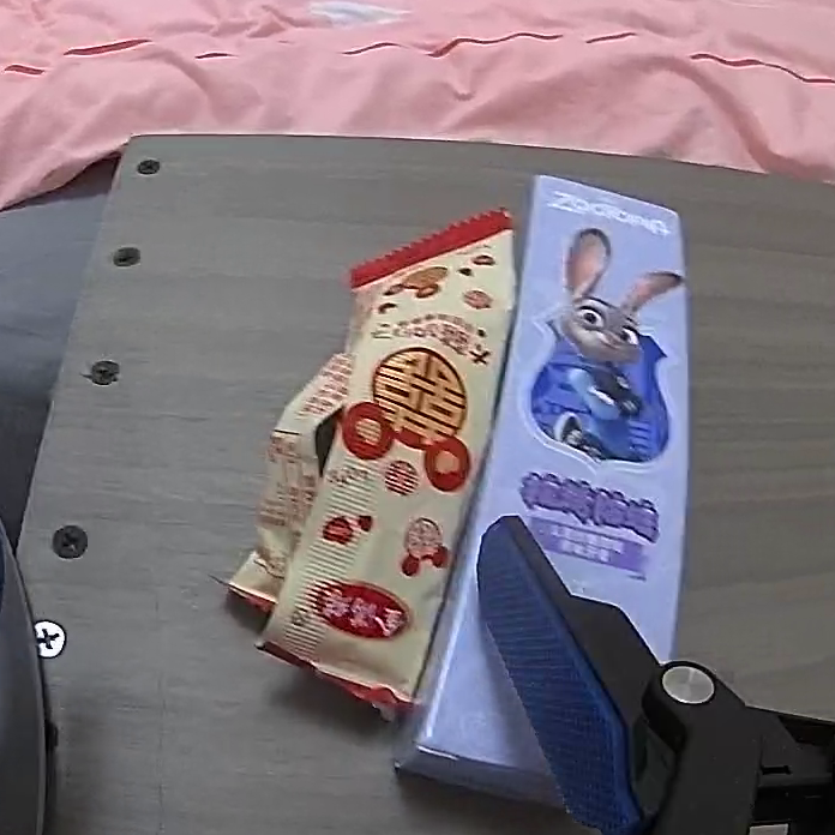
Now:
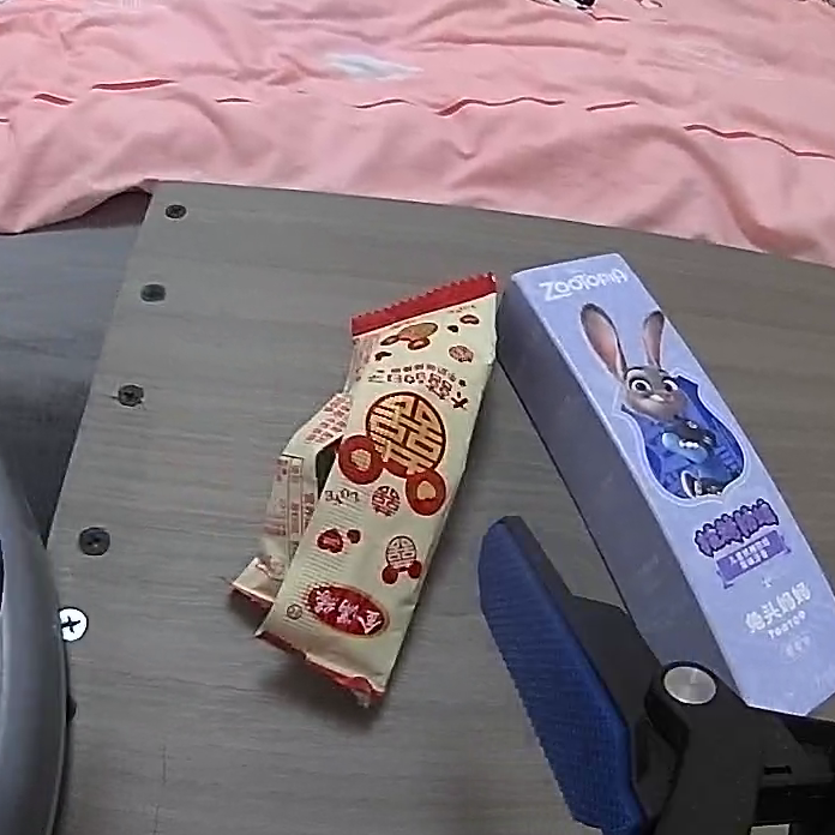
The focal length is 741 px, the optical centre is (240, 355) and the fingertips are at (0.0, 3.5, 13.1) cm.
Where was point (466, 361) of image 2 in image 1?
[483, 308]
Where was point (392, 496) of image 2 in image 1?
[408, 471]
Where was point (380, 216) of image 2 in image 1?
[377, 156]
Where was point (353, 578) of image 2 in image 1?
[367, 572]
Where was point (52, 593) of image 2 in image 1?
[25, 603]
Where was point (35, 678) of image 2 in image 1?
[1, 705]
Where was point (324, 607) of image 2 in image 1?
[334, 609]
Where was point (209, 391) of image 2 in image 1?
[192, 362]
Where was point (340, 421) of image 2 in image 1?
[340, 387]
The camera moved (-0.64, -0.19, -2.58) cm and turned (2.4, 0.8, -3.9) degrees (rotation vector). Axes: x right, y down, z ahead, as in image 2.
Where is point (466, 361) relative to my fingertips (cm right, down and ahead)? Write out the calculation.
Match in image 1: (483, 308)
Lens distortion: small
Without the rotation = (483, 308) rotated by (-2.4, -0.8, 3.9) degrees = (473, 355)
Shift in x = 473 − 466 = 7 px, too small to triangulate
Depth by eye ≈ 18.9 cm
Right of the camera ≈ 6.0 cm
Down from the camera ≈ 0.2 cm
Offset = (right, down, depth) − fingertips = (6.0, 0.2, 18.9) − (0.0, 3.5, 13.1) = (6.0, -3.3, 5.8) cm
Between the fingers? no
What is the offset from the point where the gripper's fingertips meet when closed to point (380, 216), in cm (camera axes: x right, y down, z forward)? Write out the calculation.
Match in image 1: (377, 156)
Lens distortion: too large to triangulate
Depth by eye ≈ 27.3 cm
Right of the camera ≈ 5.3 cm
Down from the camera ≈ -5.3 cm
Offset = (right, down, depth) − fingertips = (5.3, -5.3, 27.3) − (0.0, 3.5, 13.1) = (5.3, -8.8, 14.2) cm
Between the fingers? no
